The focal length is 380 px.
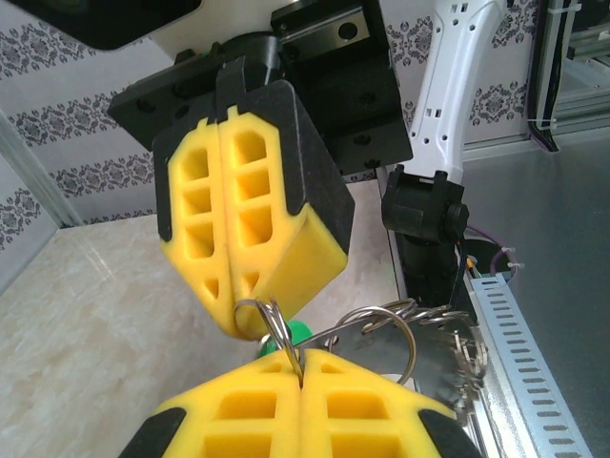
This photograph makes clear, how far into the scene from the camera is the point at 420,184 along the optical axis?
0.397m

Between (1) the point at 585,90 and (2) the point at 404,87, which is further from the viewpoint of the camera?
(1) the point at 585,90

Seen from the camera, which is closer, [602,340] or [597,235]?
[602,340]

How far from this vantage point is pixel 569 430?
32.1cm

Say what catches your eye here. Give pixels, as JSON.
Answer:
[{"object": "green-headed key", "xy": [299, 334]}, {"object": "keyring", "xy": [278, 330]}]

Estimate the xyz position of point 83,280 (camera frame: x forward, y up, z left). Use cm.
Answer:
(66.5, -8.5, 38.5)

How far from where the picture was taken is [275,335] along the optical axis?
0.308ft

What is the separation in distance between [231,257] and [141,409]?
42.1 cm

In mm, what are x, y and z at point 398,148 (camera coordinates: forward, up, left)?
(148, 33, -40)

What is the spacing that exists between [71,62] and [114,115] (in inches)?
27.39

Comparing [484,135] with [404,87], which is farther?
[484,135]

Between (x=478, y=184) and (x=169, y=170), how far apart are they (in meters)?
0.601

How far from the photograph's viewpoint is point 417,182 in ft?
1.307

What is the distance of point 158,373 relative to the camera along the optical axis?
47.0 centimetres

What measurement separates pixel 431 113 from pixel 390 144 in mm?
286

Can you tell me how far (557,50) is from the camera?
1.903 feet

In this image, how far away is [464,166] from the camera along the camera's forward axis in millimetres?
658

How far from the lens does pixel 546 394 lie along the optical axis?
13.66 inches
